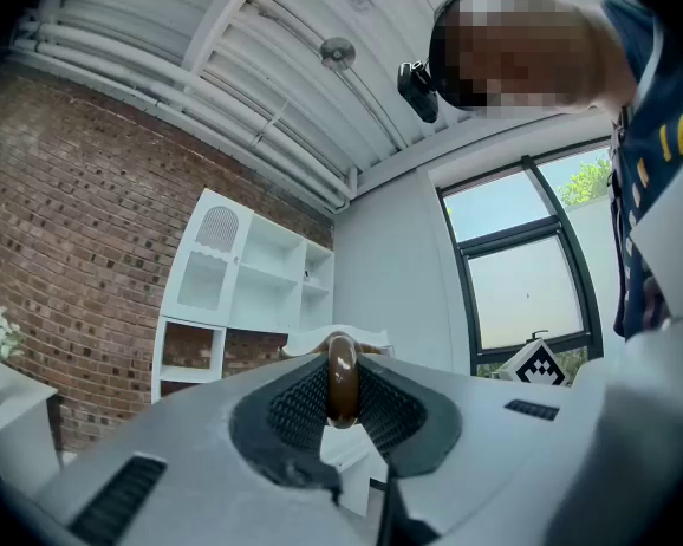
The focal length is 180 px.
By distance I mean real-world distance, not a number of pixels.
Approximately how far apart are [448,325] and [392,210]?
109.6 centimetres

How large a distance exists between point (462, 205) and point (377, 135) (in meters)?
1.043

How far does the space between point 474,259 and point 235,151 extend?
7.193ft

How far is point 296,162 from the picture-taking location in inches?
53.87

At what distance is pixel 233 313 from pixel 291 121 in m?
1.634

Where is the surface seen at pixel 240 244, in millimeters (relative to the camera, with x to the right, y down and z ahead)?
(-538, -153, 867)

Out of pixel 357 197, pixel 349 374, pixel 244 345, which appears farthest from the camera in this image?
pixel 357 197

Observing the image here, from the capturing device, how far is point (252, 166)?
1.333 metres

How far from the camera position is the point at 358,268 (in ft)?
5.445

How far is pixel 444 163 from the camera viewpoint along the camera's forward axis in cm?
129.7

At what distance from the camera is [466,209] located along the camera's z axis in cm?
137.2

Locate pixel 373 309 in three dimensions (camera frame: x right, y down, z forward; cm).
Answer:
(26.7, 29.8, 143.6)

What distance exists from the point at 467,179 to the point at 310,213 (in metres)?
1.640

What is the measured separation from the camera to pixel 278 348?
1.245 metres

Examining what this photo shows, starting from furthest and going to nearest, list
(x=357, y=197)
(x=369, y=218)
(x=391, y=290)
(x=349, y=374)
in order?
(x=357, y=197), (x=369, y=218), (x=391, y=290), (x=349, y=374)

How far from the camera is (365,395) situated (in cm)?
9.3

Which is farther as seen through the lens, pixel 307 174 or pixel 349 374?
pixel 307 174

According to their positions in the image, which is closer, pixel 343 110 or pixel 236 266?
pixel 236 266

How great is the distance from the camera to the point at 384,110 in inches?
46.56

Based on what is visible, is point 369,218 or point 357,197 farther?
point 357,197

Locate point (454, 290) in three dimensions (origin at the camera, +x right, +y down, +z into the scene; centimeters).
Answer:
(75.4, 11.8, 107.4)

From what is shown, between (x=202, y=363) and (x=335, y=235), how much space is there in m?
1.693

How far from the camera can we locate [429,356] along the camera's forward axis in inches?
42.03
